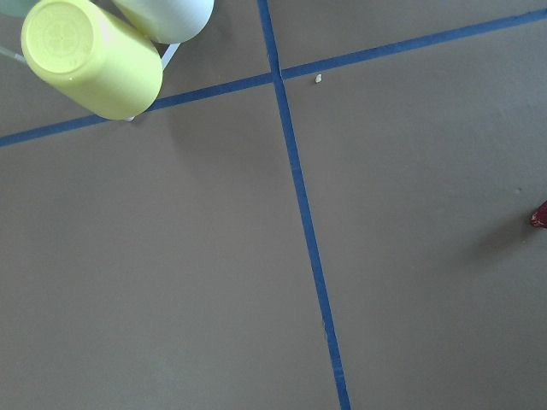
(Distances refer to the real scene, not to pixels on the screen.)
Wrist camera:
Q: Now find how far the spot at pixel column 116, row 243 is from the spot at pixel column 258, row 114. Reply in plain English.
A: Around 0.196 meters.
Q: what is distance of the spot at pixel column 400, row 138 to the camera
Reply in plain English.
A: It's about 0.386 meters away.
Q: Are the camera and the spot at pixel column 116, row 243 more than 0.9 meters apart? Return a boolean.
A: false
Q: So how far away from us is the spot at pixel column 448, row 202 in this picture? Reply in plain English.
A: Approximately 0.386 meters.
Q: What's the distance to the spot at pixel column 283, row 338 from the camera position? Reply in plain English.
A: 0.404 meters, roughly.
